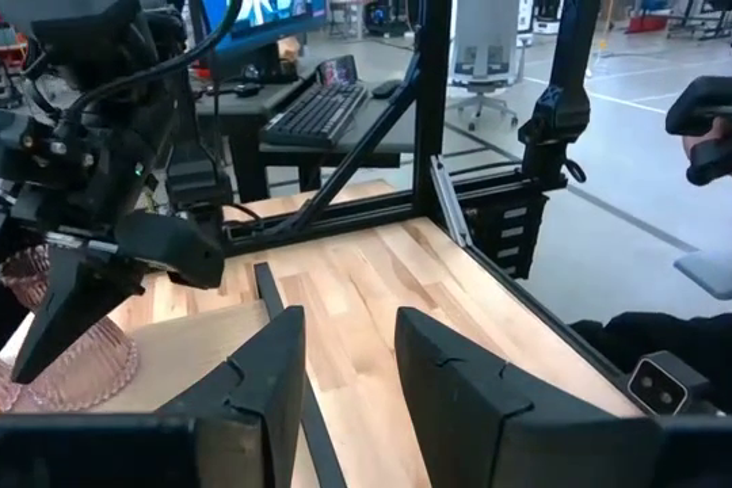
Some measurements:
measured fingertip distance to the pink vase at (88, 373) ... 26 centimetres
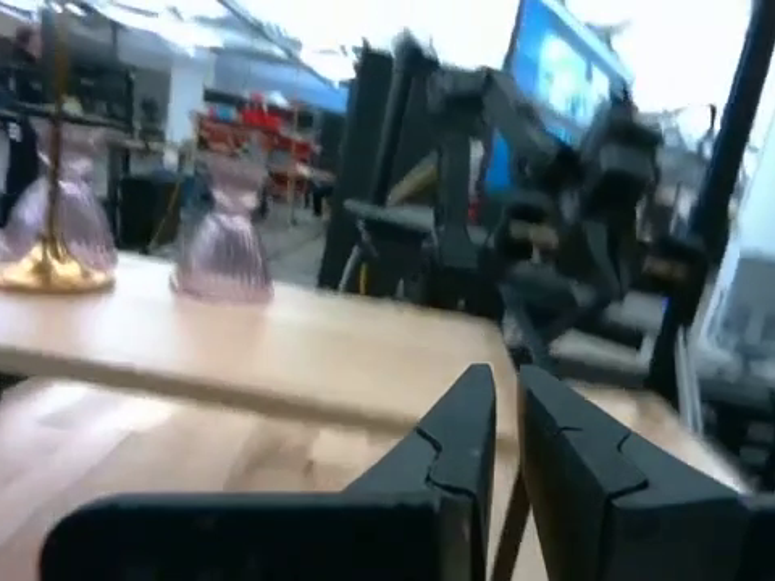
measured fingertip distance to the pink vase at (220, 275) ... 30 centimetres
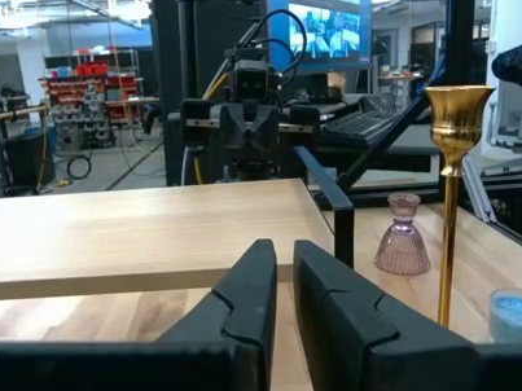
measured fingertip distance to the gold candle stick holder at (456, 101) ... 18 centimetres
